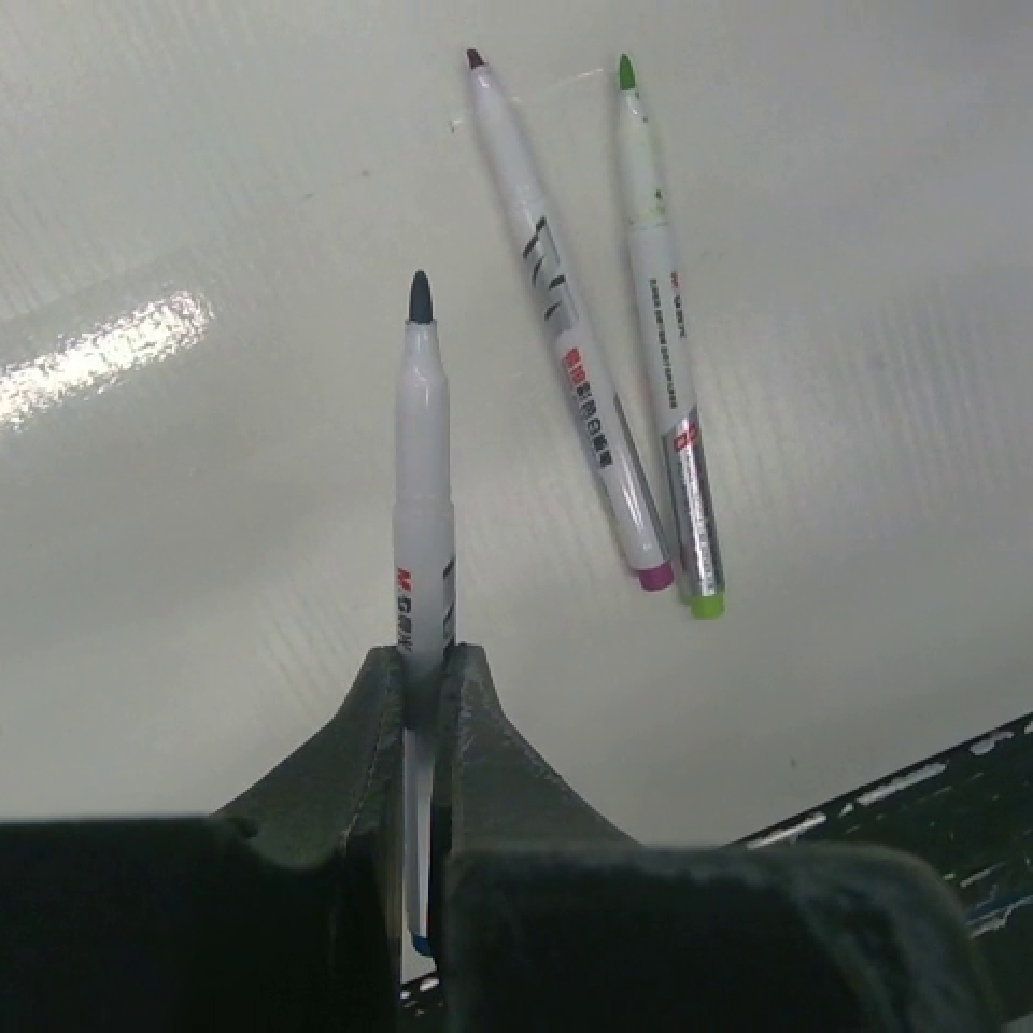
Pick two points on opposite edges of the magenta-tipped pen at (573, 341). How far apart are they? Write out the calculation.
Physical span ≈ 13.1 cm
Edges: (475, 51), (657, 589)
Span in the image = sqrt((657 - 475)^2 + (589 - 51)^2) = 568 px
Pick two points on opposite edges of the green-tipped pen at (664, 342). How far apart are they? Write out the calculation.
Physical span ≈ 13.5 cm
Edges: (622, 54), (706, 619)
Span in the image = sqrt((706 - 622)^2 + (619 - 54)^2) = 571 px
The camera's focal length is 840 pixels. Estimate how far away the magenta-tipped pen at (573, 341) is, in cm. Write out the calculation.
Depth = focal length * physical span / span in the image = 840 * 13.1 / 568 = 19.4 cm
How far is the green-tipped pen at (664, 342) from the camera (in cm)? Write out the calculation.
Depth = focal length * physical span / span in the image = 840 * 13.5 / 571 = 19.9 cm
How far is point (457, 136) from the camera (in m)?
0.18
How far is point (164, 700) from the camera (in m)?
0.21
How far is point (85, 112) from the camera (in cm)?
17.2
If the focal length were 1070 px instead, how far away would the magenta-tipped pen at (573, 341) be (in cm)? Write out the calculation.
Depth = focal length * physical span / span in the image = 1070 * 13.1 / 568 = 24.7 cm
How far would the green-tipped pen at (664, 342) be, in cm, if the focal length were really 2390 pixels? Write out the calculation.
Depth = focal length * physical span / span in the image = 2390 * 13.5 / 571 = 56.5 cm
